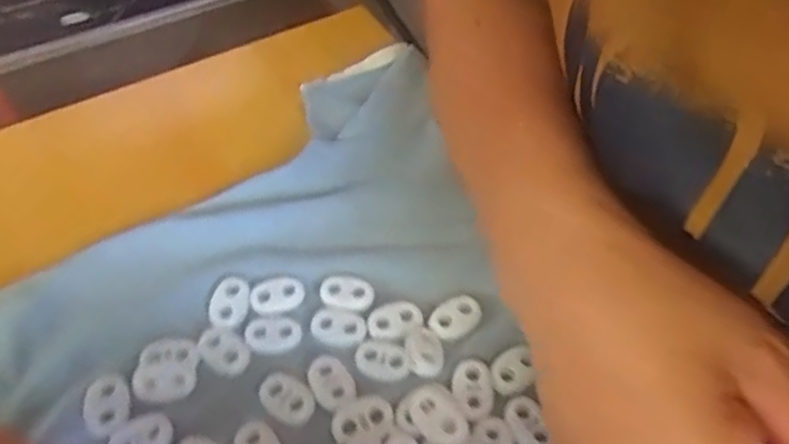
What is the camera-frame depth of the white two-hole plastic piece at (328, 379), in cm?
25.3
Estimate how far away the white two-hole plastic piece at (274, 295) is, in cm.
27.7
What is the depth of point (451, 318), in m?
0.270
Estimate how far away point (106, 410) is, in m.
0.246
